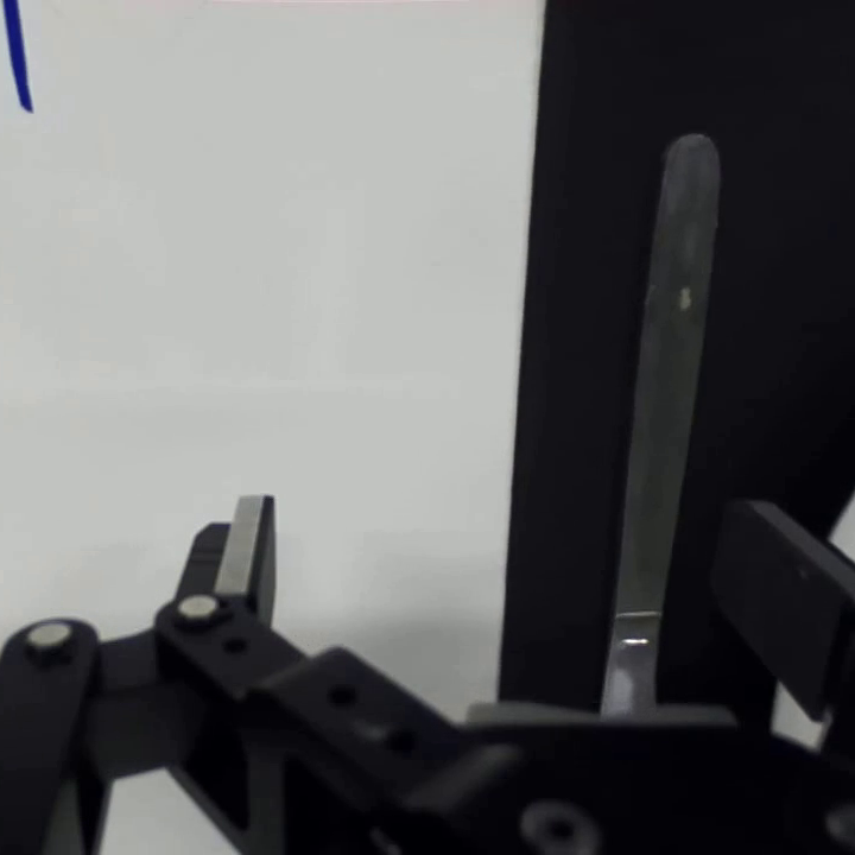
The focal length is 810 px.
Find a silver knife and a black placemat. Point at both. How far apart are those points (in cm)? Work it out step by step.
Silver knife: pixel (667, 391), depth: about 18.8 cm
Black placemat: pixel (576, 238), depth: about 17.7 cm
Gap in the image plane: about 4.1 cm
Depth gap = 18.8 - 17.7 = 1.1 cm
Total distance = sqrt(gap in the image plane^2 + depth gap^2) = sqrt(4.1^2 + 1.1^2) = 4.2 cm
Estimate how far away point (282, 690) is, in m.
0.091
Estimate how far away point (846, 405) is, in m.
0.194
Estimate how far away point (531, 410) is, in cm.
18.7
